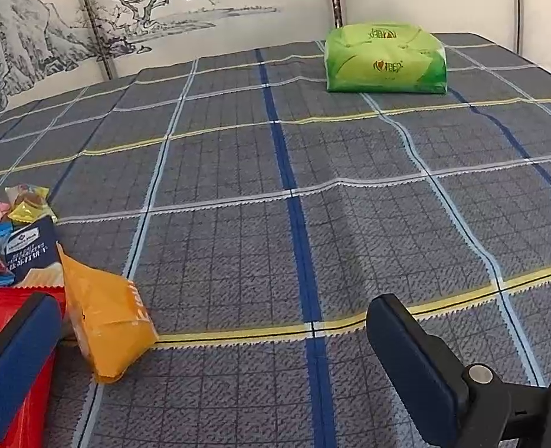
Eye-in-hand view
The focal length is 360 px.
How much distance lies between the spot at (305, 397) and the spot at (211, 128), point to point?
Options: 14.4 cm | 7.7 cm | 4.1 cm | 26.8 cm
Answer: 26.8 cm
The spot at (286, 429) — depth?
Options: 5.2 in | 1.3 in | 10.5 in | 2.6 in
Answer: 5.2 in
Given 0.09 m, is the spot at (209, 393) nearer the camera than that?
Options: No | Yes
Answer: No
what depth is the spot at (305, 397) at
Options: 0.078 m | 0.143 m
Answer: 0.143 m
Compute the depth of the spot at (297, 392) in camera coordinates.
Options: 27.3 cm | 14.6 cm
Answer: 14.6 cm
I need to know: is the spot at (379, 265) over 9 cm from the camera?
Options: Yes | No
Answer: Yes
